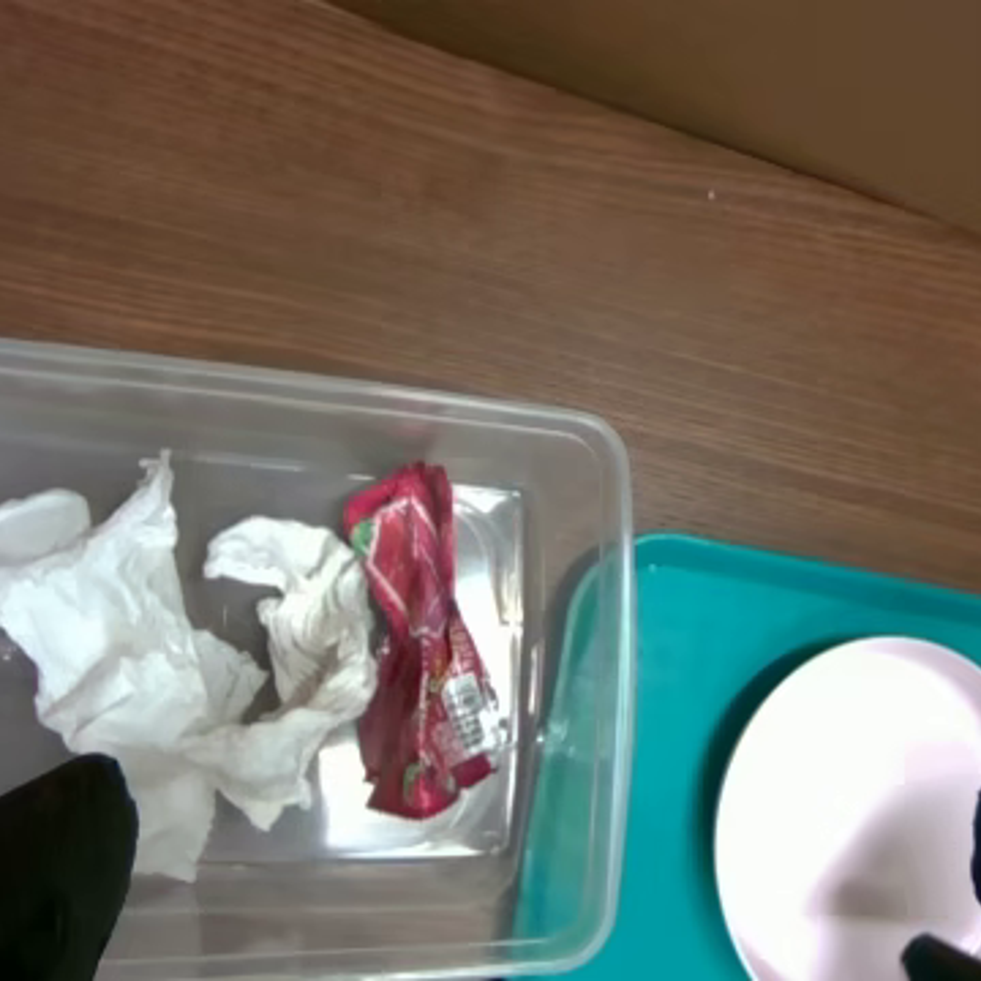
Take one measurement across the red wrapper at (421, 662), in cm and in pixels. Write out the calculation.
Physical size ~ 13.2 cm
Edges: (403, 471), (436, 810)
Size in pixels = sqrt((436 - 403)**2 + (810 - 471)**2) = 341 px
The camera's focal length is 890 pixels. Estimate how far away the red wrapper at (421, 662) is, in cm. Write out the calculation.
Distance from the camera = focal length * physical size / size in pixels = 890 * 13.2 / 341 = 34.5 cm
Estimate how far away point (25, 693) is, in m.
0.340
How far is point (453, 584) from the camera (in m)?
0.361
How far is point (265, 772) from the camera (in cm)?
32.2
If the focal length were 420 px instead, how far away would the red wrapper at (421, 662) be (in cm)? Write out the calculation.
Distance from the camera = focal length * physical size / size in pixels = 420 * 13.2 / 341 = 16.3 cm
